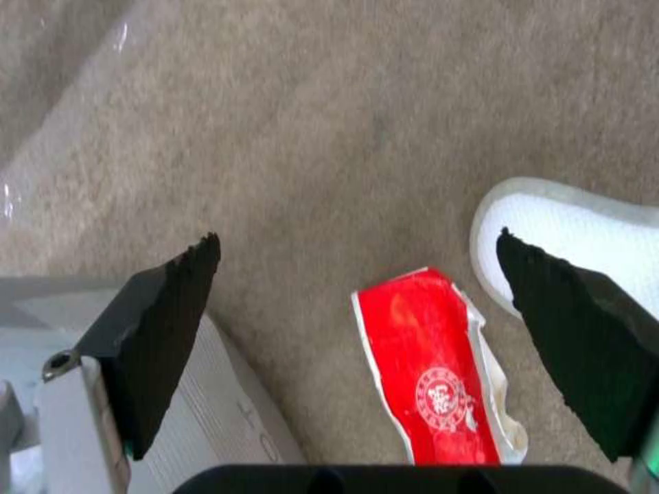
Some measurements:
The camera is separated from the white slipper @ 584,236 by 24.5 centimetres.
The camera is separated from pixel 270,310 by 34.9 centimetres.
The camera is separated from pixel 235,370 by 27.6 centimetres.
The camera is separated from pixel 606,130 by 27.6 centimetres.
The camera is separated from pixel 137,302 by 8.4 centimetres.
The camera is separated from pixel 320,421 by 32.9 centimetres.
